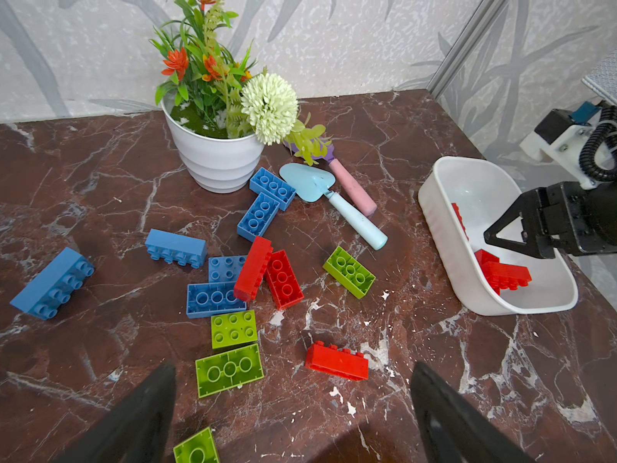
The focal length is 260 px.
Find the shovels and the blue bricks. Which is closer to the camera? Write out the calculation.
Shovels: at (309, 182), depth ≈ 39.7 cm
Blue bricks: at (176, 248), depth ≈ 30.0 cm
Compare the depths: 30.0 < 39.7
Closer: blue bricks
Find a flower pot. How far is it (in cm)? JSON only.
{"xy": [218, 160], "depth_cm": 30.8}
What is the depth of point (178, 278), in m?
0.316
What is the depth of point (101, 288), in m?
0.293
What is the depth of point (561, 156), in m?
0.278
